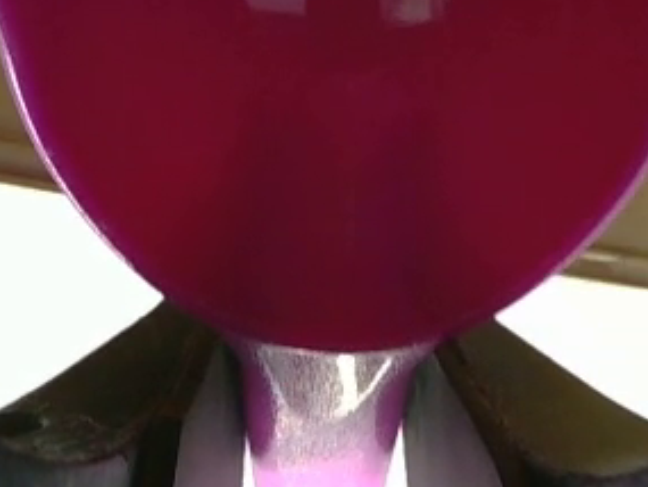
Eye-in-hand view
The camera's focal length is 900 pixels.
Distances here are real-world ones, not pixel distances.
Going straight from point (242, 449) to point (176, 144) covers 7.0cm.
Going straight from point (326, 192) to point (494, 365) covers 3.1cm.
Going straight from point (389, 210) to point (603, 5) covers 2.4cm.
